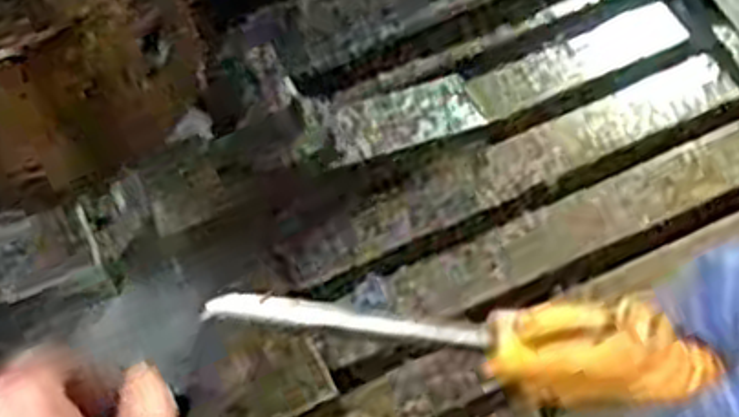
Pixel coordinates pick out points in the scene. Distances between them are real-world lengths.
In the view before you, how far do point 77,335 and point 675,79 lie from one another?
0.330 m

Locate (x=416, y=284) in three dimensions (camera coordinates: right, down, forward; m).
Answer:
(0.022, 0.036, 0.595)

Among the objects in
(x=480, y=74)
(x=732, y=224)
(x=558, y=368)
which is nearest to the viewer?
(x=558, y=368)

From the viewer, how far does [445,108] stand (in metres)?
0.623

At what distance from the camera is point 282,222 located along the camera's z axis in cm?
60.6

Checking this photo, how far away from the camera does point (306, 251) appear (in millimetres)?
610

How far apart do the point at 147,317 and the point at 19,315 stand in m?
0.057

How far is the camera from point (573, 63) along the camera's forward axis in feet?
2.235

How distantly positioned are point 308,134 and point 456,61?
13.2cm

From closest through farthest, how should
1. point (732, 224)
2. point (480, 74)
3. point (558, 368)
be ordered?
point (558, 368) → point (732, 224) → point (480, 74)

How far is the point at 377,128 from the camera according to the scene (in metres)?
0.610

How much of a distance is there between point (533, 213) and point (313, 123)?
0.115 meters

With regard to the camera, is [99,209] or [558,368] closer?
[558,368]

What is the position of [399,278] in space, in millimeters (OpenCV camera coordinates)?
(14, 33, 599)

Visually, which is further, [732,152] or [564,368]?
[732,152]

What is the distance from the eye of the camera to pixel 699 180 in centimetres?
60.8

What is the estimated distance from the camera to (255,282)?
610mm

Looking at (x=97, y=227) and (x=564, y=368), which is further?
(x=97, y=227)

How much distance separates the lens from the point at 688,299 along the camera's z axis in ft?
1.217

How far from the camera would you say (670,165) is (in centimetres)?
61.3

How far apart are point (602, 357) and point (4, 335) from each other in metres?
0.331

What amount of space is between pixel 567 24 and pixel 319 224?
0.203 metres

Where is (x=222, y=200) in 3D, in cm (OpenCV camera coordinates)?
(-6.8, -0.4, 60.0)
